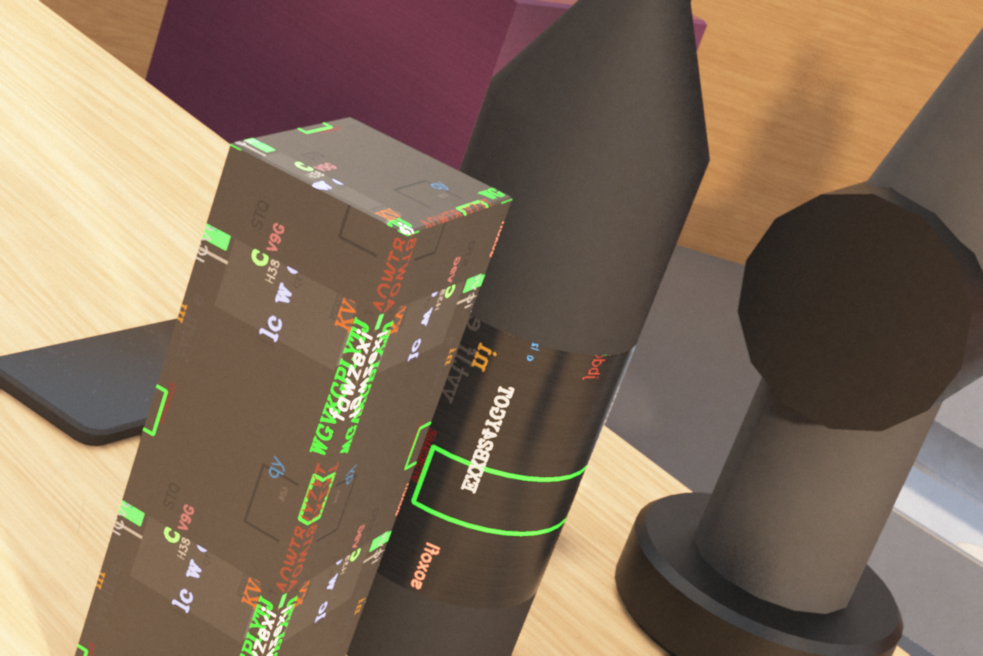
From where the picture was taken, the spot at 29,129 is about 121 cm away.
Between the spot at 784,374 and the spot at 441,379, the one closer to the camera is the spot at 441,379.
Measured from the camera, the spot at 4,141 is 118 cm away.
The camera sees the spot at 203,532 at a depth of 67 cm.
